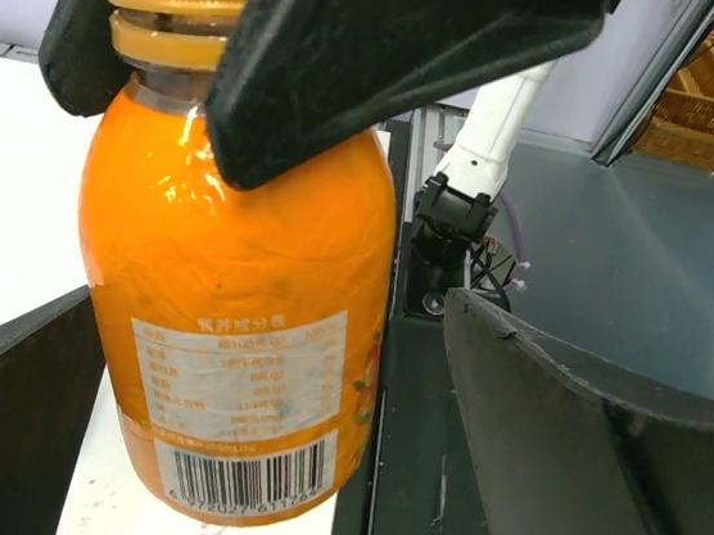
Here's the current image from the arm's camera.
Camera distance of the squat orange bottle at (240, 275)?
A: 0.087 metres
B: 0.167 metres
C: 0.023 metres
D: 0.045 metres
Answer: A
